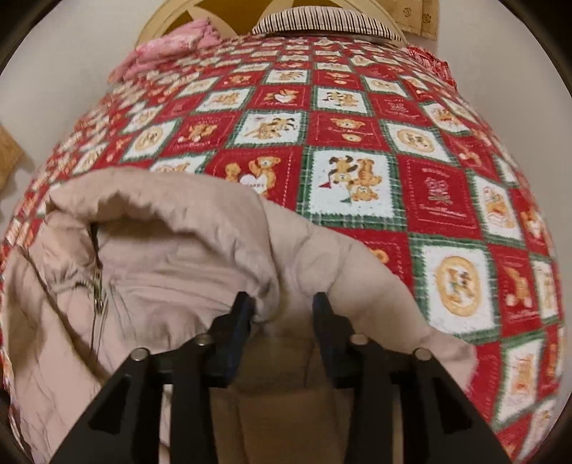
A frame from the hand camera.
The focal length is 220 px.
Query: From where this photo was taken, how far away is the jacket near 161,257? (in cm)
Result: 13.8cm
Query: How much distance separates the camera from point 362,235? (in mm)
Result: 161mm
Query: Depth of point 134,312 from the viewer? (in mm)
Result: 125mm
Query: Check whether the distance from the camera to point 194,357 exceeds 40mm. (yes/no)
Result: Yes
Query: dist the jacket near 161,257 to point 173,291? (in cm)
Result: 2.6cm
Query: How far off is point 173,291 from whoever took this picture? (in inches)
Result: 5.1in
